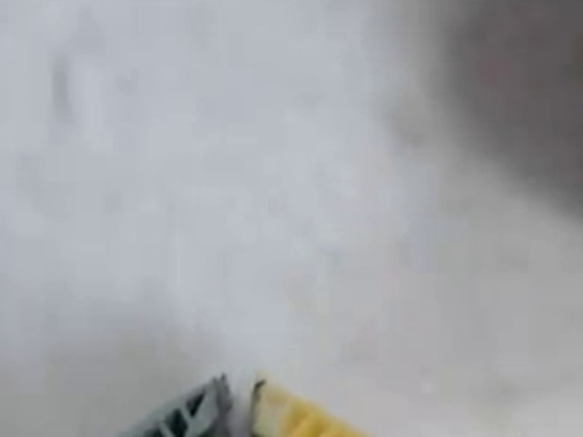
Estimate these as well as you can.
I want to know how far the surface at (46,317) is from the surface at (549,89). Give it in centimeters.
10.0 cm

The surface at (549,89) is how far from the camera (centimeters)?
15.9 cm

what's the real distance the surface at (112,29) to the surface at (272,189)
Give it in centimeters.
4.2 cm

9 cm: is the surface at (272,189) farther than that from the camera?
Yes

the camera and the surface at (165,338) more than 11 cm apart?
Yes

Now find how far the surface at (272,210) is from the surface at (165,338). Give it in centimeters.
3.0 cm

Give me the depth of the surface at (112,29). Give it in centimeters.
15.8 cm

